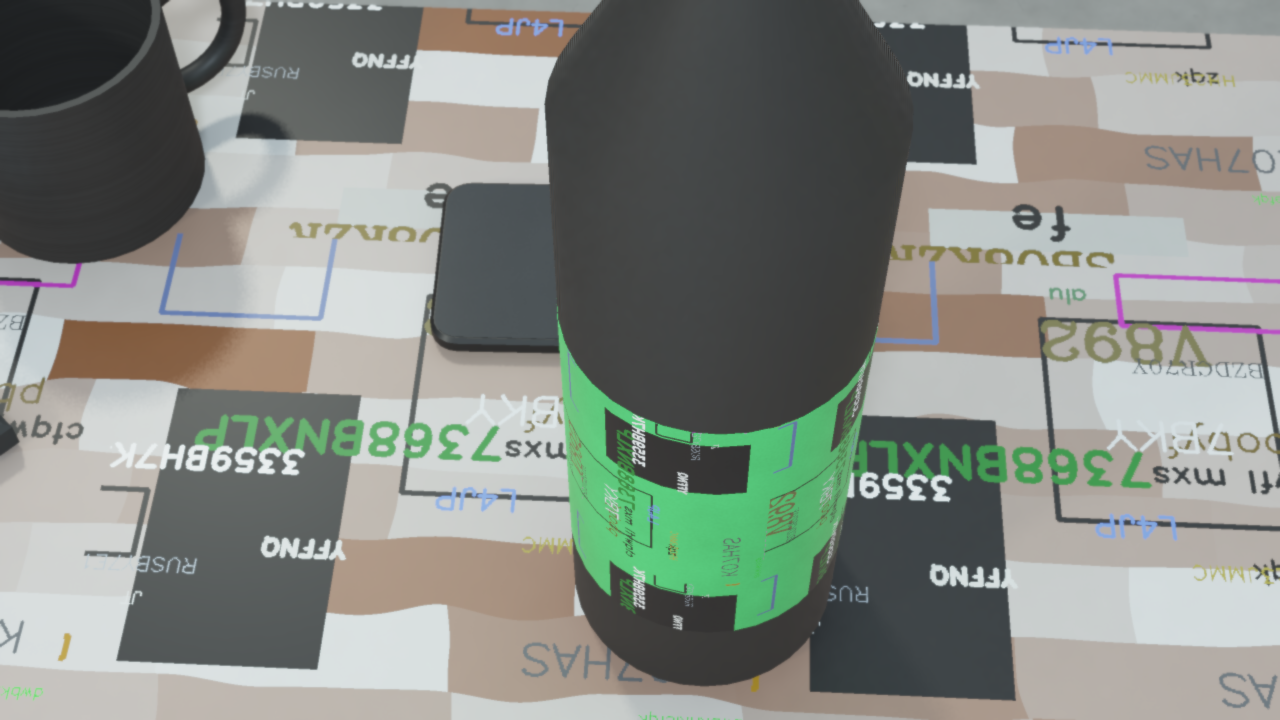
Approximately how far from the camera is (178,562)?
63.3cm

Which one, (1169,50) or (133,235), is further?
(1169,50)

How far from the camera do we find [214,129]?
2.444 ft

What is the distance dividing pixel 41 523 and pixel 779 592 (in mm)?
263

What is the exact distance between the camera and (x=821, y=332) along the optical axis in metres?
0.453

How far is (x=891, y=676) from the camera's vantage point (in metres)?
0.609

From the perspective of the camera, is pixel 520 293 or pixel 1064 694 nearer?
pixel 1064 694

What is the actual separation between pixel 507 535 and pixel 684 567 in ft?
0.377

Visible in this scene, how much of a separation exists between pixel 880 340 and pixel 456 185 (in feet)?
0.585

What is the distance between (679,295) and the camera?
1.418 ft

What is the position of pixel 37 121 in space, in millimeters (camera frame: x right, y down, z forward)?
(-209, -83, 641)

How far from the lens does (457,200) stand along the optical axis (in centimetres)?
71.3

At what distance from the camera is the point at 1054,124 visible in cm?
74.6

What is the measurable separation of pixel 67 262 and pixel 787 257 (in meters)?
0.381

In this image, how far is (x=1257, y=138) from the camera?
0.742m

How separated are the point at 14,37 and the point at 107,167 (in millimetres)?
86

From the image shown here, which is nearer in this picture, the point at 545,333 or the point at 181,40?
the point at 545,333

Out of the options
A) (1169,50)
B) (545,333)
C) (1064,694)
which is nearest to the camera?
(1064,694)

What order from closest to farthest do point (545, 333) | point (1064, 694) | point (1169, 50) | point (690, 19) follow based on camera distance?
point (690, 19)
point (1064, 694)
point (545, 333)
point (1169, 50)

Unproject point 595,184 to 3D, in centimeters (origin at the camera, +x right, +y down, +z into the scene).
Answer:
(-1.0, -4.0, 42.1)

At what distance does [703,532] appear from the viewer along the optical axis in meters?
0.522

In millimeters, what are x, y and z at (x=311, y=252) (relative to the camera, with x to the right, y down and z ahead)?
(-126, -41, 709)

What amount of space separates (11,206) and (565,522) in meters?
0.239
